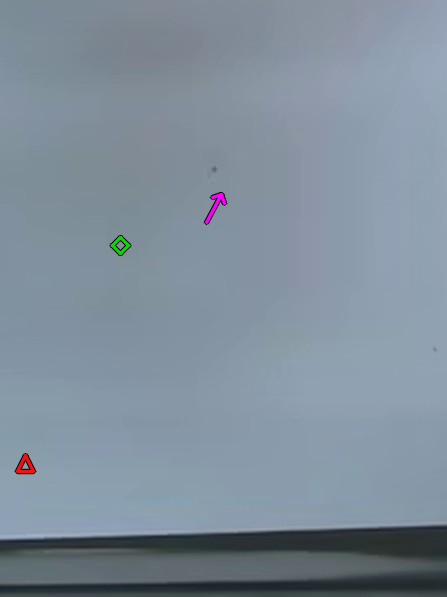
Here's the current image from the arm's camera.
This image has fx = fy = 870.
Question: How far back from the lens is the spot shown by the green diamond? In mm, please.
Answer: About 183 mm.

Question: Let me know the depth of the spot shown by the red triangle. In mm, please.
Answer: 180 mm.

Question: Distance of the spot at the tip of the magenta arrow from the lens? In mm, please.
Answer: Looks like 180 mm.

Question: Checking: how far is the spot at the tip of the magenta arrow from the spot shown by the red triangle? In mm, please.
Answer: About 64 mm, straight-line.

